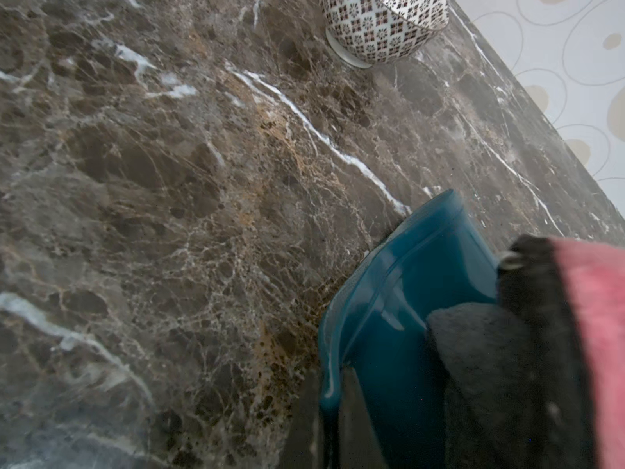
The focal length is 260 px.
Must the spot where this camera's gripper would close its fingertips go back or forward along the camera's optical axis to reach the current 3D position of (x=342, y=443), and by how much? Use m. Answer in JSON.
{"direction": "back", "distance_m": 0.031}

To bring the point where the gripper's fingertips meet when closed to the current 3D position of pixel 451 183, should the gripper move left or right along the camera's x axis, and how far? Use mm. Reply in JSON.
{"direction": "right", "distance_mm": 125}

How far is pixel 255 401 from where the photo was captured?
12.3 centimetres

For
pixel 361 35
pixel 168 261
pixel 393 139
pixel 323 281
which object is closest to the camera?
pixel 168 261

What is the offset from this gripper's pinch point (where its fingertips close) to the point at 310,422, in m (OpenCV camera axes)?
(-0.006, -0.004, -0.026)

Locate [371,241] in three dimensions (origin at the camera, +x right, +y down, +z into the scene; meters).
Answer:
(0.041, 0.004, 0.179)

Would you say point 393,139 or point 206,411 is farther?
point 393,139

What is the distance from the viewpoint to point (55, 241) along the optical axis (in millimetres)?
115

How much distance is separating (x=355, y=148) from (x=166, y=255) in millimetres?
146

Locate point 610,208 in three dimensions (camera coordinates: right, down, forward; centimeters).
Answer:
(47.8, -3.9, 39.2)

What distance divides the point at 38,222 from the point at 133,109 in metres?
0.068

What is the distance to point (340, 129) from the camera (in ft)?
0.666

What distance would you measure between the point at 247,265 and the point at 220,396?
0.187 feet

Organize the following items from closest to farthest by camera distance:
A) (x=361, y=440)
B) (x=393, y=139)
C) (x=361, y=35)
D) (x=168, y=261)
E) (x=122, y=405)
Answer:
(x=361, y=440) < (x=122, y=405) < (x=168, y=261) < (x=361, y=35) < (x=393, y=139)

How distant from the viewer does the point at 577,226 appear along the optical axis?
1.057 feet

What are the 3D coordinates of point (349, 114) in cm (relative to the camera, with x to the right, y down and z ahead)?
(3.1, -9.2, 21.3)

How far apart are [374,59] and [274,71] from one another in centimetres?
8.4

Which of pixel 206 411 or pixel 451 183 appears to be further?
pixel 451 183

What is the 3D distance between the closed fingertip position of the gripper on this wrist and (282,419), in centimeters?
4.7

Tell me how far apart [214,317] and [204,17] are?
0.190m

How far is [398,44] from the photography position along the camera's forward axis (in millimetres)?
193

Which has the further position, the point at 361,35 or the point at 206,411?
the point at 361,35

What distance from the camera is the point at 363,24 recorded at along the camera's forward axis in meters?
0.184

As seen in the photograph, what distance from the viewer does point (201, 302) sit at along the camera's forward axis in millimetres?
128

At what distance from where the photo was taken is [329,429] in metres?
0.075

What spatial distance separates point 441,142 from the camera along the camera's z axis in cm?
25.4

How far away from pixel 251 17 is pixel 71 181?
6.63 inches
